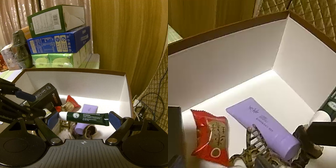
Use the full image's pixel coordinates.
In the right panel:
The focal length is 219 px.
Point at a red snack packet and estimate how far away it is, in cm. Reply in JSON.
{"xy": [211, 138], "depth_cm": 24.4}
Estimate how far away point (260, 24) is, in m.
0.255
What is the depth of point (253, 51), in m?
0.290
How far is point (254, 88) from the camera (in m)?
0.332
